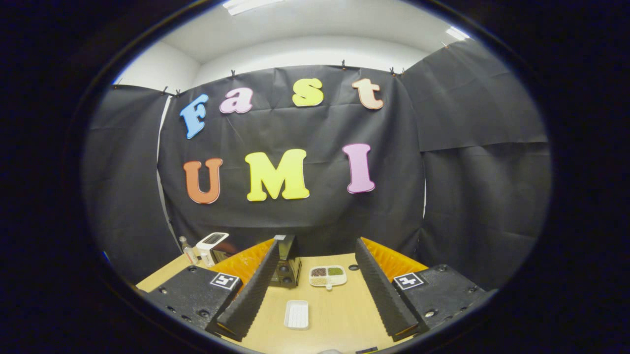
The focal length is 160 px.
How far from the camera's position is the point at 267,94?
84.2 cm

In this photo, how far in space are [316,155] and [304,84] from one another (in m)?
0.555

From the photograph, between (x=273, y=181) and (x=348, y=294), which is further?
(x=273, y=181)

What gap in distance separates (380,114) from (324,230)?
859 mm

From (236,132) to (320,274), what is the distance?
997mm

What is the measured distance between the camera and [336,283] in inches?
19.56

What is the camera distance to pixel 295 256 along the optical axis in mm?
598

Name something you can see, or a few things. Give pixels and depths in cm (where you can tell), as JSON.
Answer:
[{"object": "black toaster oven", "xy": [286, 268], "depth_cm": 46.2}, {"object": "white appliance", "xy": [212, 245]}, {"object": "small white tray", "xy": [297, 315]}, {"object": "light wooden counter", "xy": [339, 315]}]

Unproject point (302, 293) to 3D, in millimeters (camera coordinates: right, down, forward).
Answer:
(-66, 507, 450)

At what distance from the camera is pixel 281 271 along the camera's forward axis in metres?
0.458

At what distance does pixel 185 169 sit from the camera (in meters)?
0.791

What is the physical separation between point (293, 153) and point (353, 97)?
562 mm

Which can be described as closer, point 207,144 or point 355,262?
point 355,262

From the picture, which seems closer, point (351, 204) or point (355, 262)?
point (355, 262)

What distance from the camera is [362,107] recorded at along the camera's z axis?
86.0cm

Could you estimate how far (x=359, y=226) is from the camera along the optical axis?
2.817ft

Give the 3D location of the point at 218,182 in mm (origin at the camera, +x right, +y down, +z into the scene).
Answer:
(-615, 21, 822)

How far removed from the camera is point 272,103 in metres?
0.847
